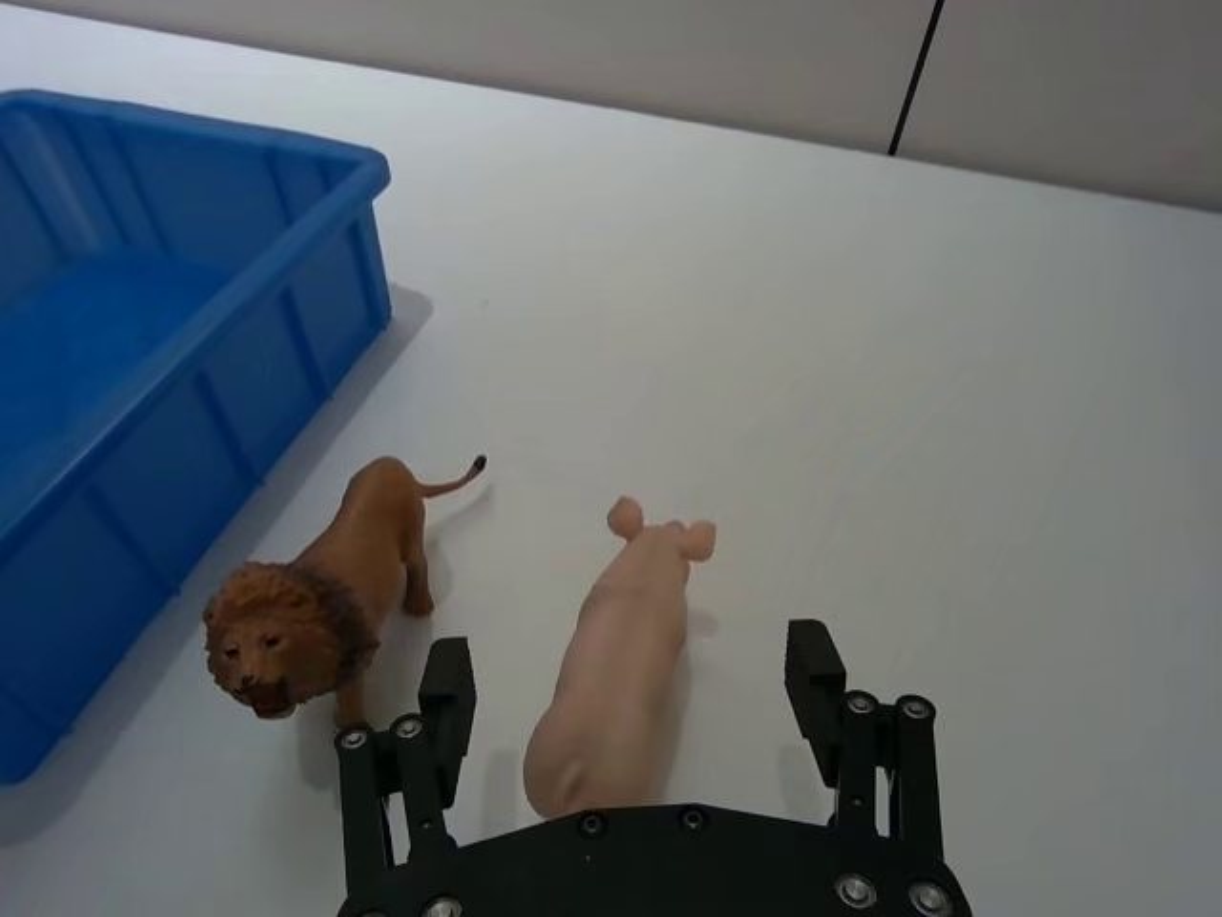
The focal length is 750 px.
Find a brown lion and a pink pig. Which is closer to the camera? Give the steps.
Brown lion: pixel (325, 604), depth: about 16.8 cm
Pink pig: pixel (638, 604), depth: about 20.5 cm
Compare the depths: 16.8 < 20.5
Closer to the camera: brown lion
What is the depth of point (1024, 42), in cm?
40.6
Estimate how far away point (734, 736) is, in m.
0.215
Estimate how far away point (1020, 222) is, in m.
0.413
